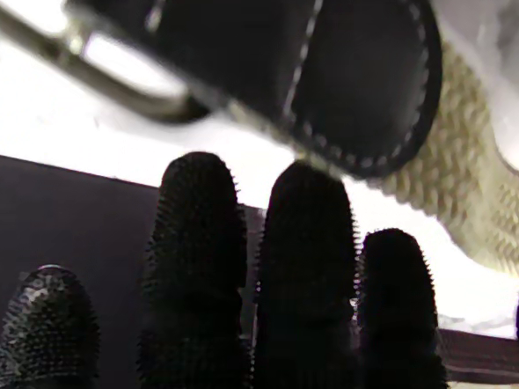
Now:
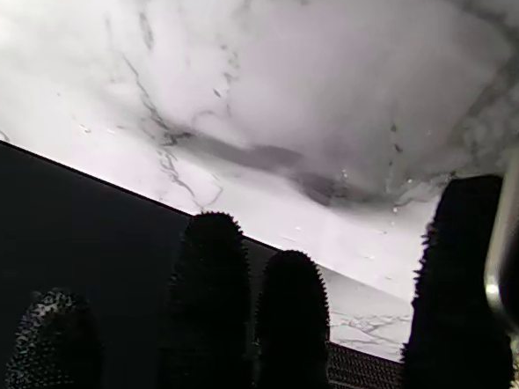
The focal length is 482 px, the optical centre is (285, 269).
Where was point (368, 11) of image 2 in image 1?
out of view
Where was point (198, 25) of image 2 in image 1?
out of view
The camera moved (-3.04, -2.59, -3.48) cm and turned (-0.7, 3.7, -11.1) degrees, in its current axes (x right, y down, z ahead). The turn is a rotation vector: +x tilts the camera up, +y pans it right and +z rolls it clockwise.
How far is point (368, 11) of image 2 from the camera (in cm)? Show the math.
In image 1: out of view, so can't triangulate
Depth ≈ 8.1 cm
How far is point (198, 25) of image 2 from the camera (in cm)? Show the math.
In image 1: out of view, so can't triangulate
Depth ≈ 9.3 cm
